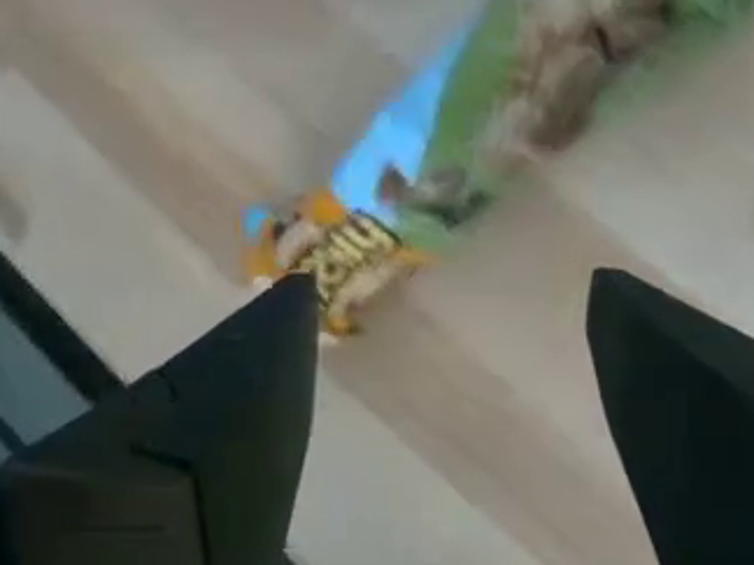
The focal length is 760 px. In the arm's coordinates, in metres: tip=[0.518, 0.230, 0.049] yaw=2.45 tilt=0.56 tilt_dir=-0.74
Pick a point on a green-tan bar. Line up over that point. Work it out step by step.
Green-tan bar: at (543, 82)
Spot straight below the gripper: (584, 212)
Error right in the image ≈ -0.003 m
Error up in the image ≈ 0.029 m
Image right, in the arm's axes = (cos(yaw), sin(yaw)) = (cos(2.45), sin(2.45)) = (-0.770, 0.638)
Image up, in the arm's axes = (-sin(yaw), cos(yaw)) = (-0.638, -0.770)
Move = error right × image right + error up × image up = -0.003 × (-0.770, 0.638) + 0.029 × (-0.638, -0.770) = (-0.016, -0.024) m
Goal = tip + move = (0.518, 0.230) + (-0.016, -0.024) = (0.502, 0.206) m
Distance to move = √((-0.016)² + (-0.024)²) = 0.029 m
Lined up before the move (within 0.02 m)? 0.029 ≥ 0.02, so no
